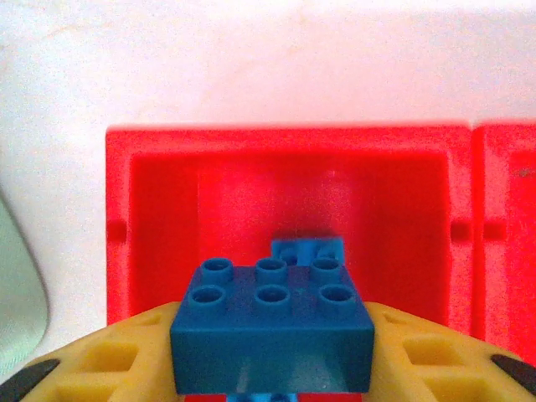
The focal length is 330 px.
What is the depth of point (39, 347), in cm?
19.2
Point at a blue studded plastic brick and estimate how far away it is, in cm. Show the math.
Location: (270, 327)
Edges: (171, 327), (372, 325)
Size in the image = √((372 − 171)² + (327 − 325)²) = 201 px
Actual size ≈ 4.6 cm
Distance from the camera = focal length × actual size / size in the image = 330 × 4.6 / 201 = 7.6 cm
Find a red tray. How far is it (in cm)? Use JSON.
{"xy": [430, 205], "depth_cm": 11.3}
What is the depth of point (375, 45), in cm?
18.0
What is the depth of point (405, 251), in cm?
13.6
